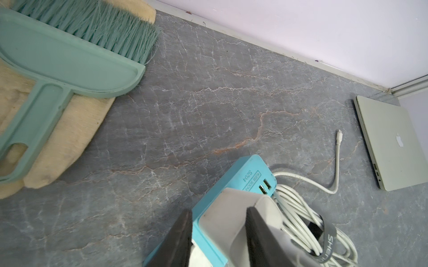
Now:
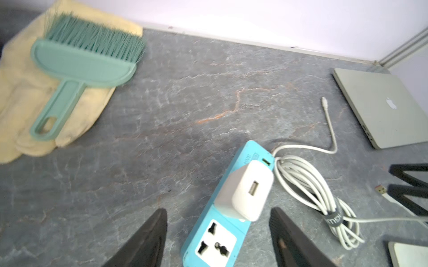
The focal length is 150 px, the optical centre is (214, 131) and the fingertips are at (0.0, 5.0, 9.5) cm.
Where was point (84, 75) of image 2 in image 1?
[71, 78]
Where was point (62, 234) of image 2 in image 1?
out of view
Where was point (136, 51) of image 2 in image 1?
[146, 47]
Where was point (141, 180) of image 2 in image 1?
[144, 231]
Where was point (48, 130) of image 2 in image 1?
[14, 165]
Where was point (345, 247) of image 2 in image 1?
out of view
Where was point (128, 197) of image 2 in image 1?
[125, 255]
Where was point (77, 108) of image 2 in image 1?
[59, 129]
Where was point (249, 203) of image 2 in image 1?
out of view
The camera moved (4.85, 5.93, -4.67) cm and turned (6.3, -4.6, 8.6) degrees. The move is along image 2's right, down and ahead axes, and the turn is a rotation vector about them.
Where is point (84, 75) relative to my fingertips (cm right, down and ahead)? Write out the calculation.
In image 1: (71, 78)
Lens distortion: small
With the camera's turn undone = (71, 78) rotated by (-6.3, 4.6, -8.6) degrees = (91, 118)
Parallax in y = 118 - 75 = 43 px
Pixels from centre = 118 - 131 = -13 px
Depth = (focal length * move down - pixels from centre * move ahead) / parallax = (150 * 5.93 - (-13) * (-4.67)) / 43 = (889.5 - 60.71) / 43 = 828.79 / 43 = 19.3 cm
Right of the camera ≈ -16.9 cm
Down from the camera ≈ -6.7 cm
Offset = (right, down, depth) - fingertips = (-16.9, -6.7, 19.3) - (0.0, 5.0, 9.5) = (-16.9, -11.7, 9.8) cm
Between the fingers? no
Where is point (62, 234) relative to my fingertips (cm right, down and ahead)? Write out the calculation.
In image 1: out of view, so can't triangulate
Estimated depth ≈ 15.0 cm
Right of the camera ≈ -15.3 cm
Down from the camera ≈ 9.6 cm
Offset = (right, down, depth) - fingertips = (-15.3, 9.6, 15.0) - (0.0, 5.0, 9.5) = (-15.3, 4.6, 5.5) cm
Between the fingers? no
